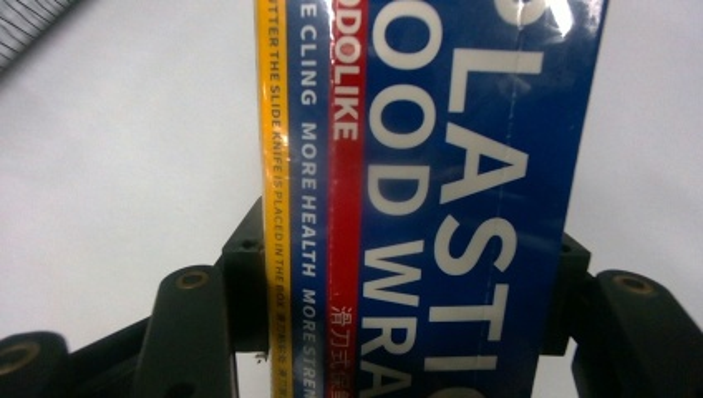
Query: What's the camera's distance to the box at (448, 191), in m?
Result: ~0.05 metres
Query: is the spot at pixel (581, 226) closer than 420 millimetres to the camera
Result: Yep
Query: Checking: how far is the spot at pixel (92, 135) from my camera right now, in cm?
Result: ~22 centimetres
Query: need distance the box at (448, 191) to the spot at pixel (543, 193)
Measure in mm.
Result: ~14 millimetres
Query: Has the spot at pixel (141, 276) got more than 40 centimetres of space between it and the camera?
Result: Nope
